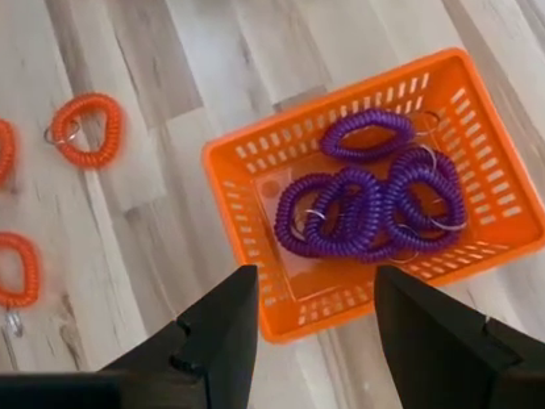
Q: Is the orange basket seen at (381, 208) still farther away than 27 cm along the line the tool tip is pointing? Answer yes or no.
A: no
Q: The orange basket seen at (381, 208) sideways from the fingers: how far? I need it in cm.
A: right: 4.4
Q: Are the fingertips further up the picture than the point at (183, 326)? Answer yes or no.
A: yes
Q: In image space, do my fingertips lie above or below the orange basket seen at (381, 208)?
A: below
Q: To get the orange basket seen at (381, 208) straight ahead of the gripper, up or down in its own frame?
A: down
